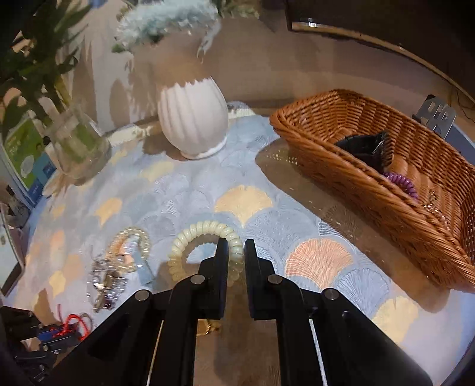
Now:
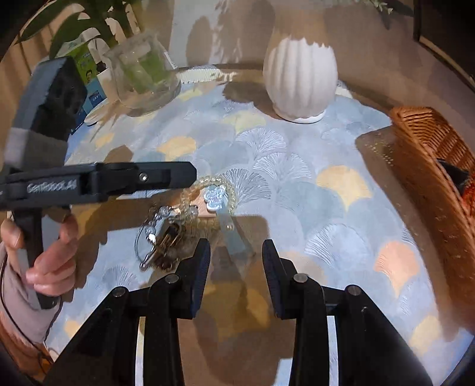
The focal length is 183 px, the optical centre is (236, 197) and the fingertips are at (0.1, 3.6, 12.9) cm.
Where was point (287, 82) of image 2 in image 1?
[175, 127]
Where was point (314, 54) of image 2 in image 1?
[189, 94]
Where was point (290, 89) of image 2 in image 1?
[179, 133]
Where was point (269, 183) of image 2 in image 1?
[174, 222]
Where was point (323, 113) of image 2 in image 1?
[223, 141]
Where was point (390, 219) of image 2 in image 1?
[300, 220]
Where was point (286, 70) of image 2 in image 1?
[171, 117]
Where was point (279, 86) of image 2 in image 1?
[171, 133]
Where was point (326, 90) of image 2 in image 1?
[212, 121]
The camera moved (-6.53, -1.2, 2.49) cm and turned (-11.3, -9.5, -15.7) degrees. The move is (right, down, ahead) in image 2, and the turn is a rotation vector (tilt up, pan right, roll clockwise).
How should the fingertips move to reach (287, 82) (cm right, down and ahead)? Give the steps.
Same point in image 1: (175, 127)
Lens distortion: too large to triangulate
Depth ≈ 16.2 cm
Right of the camera ≈ 5.4 cm
Down from the camera ≈ -12.3 cm
Offset = (right, down, depth) - fingertips = (5.4, -12.3, 16.2) - (0.1, 3.6, 12.9) = (5.3, -15.9, 3.3) cm
Between the fingers? no
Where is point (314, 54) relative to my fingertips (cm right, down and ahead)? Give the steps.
Same point in image 1: (189, 94)
Lens distortion: too large to triangulate
Depth ≈ 12.8 cm
Right of the camera ≈ 7.8 cm
Down from the camera ≈ -14.3 cm
Offset = (right, down, depth) - fingertips = (7.8, -14.3, 12.8) - (0.1, 3.6, 12.9) = (7.7, -17.9, -0.1) cm
Between the fingers? no
